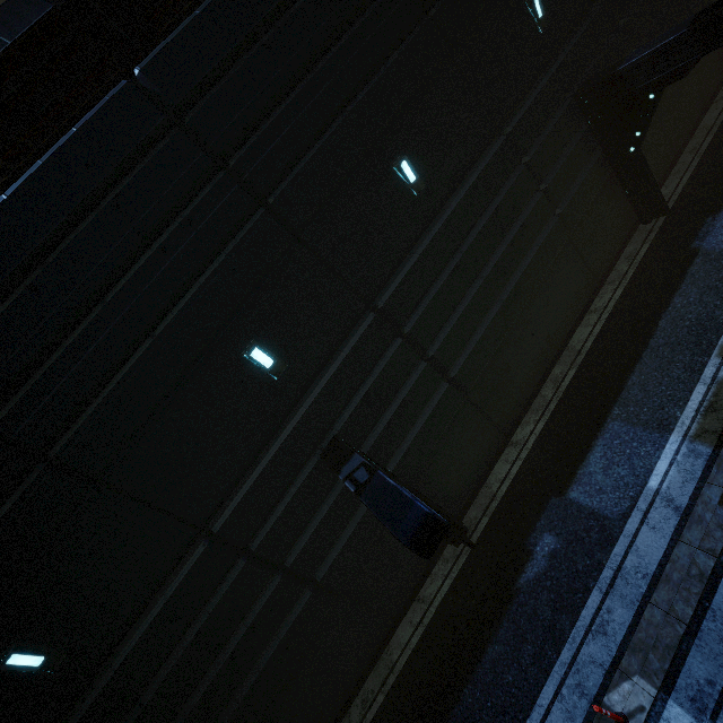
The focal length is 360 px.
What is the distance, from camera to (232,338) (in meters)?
7.30

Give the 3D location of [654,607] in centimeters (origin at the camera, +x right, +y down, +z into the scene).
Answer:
(518, 434, 639)

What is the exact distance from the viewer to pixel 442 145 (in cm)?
889

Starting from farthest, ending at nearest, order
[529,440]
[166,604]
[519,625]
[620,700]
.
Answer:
[529,440]
[519,625]
[166,604]
[620,700]

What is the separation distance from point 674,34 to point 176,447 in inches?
552

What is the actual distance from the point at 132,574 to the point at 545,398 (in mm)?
11014

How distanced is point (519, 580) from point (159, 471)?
26.7 ft

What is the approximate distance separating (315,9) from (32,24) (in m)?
4.83

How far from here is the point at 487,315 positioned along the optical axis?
997 cm

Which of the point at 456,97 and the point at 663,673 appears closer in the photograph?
the point at 663,673

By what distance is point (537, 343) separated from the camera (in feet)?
36.2

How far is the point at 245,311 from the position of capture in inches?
290

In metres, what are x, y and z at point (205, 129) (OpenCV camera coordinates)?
(-2.83, -4.20, 6.54)

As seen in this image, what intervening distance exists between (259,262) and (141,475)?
4655 mm

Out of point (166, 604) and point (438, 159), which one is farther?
point (438, 159)

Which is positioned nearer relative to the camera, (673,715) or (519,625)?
(673,715)

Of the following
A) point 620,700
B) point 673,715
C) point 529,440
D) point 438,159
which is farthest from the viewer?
point 529,440

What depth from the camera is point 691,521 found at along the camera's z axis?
673 centimetres

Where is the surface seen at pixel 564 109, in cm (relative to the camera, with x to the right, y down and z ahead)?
(573, -714, 1022)

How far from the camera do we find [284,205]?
7.25m

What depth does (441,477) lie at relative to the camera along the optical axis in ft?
32.7

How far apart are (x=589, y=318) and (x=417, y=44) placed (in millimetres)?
8894

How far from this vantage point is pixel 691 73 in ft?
42.4
